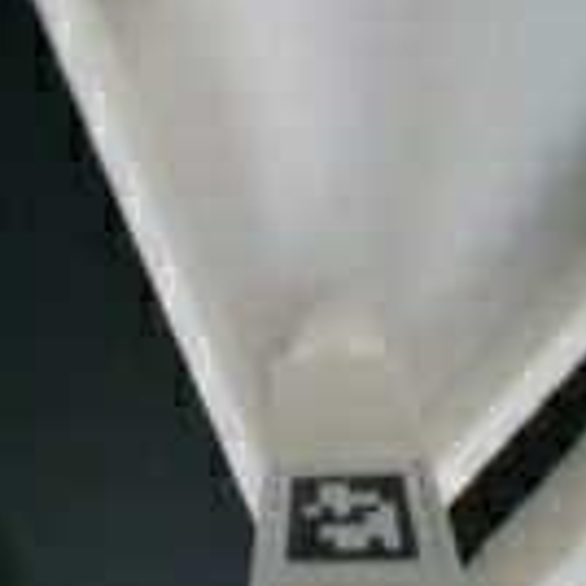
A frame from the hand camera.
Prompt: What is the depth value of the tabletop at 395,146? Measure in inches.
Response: Around 7.8 inches.

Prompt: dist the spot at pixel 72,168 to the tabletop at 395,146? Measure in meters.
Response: ~0.093 meters

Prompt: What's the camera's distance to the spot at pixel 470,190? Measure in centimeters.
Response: Depth: 19.8 centimeters.

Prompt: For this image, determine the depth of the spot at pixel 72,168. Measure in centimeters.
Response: Close to 20.5 centimeters.

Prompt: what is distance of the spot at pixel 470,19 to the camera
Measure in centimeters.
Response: 19.3 centimeters or so.

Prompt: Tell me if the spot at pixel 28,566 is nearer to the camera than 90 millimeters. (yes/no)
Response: No.

